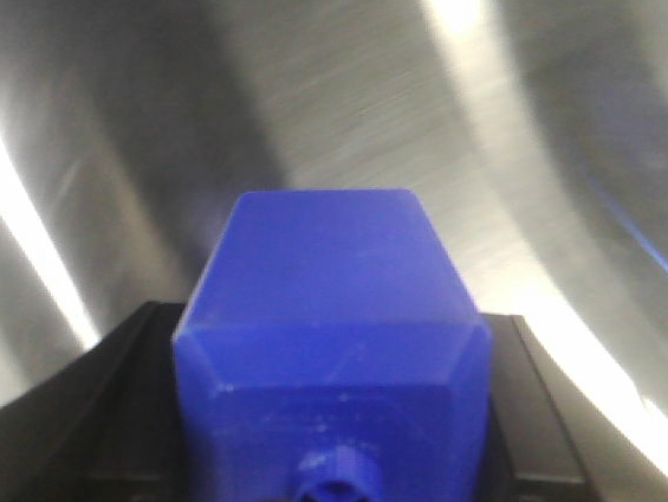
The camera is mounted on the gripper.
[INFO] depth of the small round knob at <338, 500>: 8 centimeters
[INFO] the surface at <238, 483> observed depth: 8 centimeters
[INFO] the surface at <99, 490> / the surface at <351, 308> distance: 4 centimeters
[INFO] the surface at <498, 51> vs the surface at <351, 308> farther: the surface at <498, 51>
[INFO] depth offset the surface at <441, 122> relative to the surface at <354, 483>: 13 centimeters
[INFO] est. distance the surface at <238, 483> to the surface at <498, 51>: 18 centimeters
